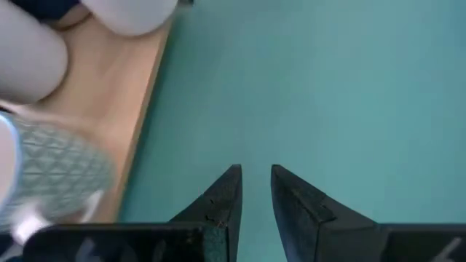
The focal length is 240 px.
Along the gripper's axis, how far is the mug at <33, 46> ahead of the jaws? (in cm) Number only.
14.9
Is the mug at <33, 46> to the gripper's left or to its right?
left
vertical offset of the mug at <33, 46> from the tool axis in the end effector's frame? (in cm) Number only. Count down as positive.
-5.7
